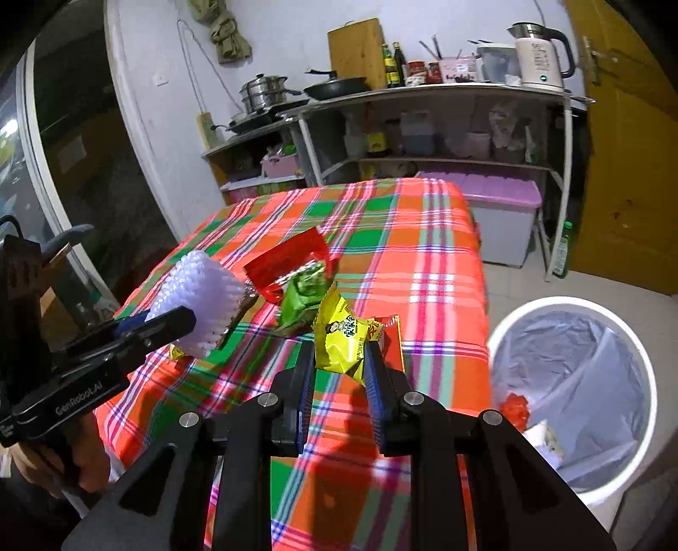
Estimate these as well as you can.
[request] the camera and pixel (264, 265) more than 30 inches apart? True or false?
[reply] false
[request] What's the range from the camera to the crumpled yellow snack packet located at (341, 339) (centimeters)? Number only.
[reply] 12.6
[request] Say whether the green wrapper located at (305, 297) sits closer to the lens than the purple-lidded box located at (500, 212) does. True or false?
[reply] true
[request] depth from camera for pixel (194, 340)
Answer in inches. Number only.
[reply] 6.4
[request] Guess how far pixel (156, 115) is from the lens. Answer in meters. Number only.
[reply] 0.931
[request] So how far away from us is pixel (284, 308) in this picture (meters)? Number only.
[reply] 0.234
